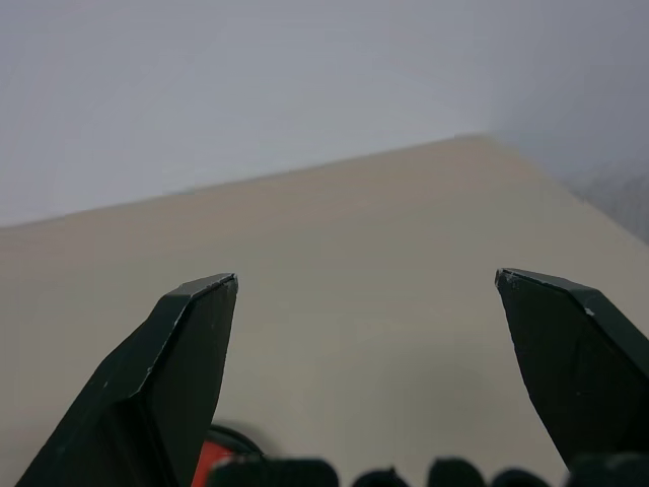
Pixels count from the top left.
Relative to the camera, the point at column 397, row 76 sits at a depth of 538mm.
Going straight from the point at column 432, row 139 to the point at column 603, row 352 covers 568mm.
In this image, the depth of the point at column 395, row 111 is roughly 565mm.
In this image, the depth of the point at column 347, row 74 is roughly 531mm.
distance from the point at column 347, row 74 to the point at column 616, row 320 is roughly 520mm
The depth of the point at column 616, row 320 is 68mm.
